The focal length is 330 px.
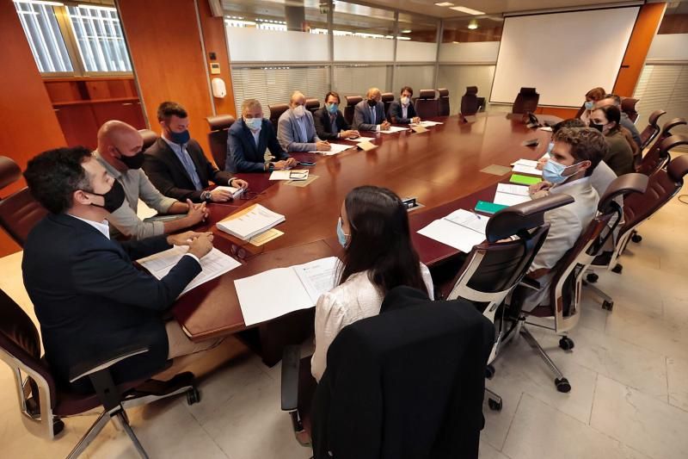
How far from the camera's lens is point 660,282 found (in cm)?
260

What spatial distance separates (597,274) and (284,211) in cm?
260

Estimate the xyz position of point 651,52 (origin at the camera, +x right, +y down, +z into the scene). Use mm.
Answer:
(5571, -3210, 5941)

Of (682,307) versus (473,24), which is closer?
(682,307)

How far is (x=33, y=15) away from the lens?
13.6 feet

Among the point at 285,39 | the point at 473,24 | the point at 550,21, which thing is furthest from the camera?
the point at 473,24

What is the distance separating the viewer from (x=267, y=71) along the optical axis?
5.12 meters

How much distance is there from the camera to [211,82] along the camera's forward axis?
15.1 ft

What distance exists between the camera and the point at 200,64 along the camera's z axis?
441 centimetres

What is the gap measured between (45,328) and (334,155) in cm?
254

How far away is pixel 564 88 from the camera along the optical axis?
6.93 metres

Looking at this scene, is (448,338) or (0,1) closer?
(448,338)

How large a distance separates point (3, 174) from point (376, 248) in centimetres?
186

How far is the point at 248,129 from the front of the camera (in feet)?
9.37

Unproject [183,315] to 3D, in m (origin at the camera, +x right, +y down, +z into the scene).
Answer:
(-0.58, 0.31, 1.18)

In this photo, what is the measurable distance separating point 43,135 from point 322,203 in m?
2.97

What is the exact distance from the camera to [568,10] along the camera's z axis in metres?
6.43

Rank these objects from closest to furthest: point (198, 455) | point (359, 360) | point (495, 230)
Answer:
point (359, 360) → point (495, 230) → point (198, 455)

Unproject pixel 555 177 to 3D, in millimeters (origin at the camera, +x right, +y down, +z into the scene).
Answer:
(1217, -297, 1890)

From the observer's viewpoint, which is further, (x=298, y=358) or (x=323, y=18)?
(x=323, y=18)

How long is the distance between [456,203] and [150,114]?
4.01 meters

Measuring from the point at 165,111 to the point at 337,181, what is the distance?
4.11 ft

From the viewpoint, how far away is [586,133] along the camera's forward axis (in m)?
1.79
